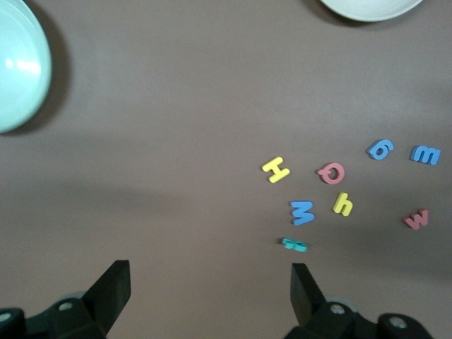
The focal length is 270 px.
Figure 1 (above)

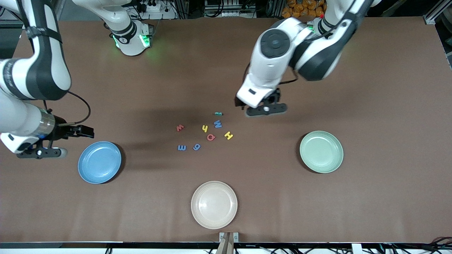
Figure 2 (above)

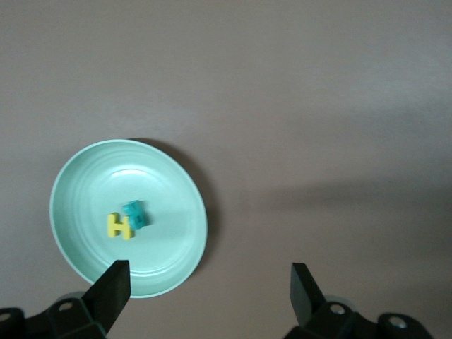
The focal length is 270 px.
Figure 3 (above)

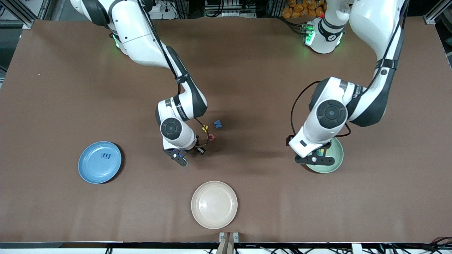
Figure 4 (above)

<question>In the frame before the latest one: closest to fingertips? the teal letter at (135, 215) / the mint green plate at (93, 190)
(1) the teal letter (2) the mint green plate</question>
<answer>(1) the teal letter</answer>
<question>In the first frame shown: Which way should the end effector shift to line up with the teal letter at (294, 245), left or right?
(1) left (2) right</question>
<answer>(2) right</answer>
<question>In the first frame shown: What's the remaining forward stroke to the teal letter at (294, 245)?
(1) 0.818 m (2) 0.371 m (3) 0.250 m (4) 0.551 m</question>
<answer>(3) 0.250 m</answer>
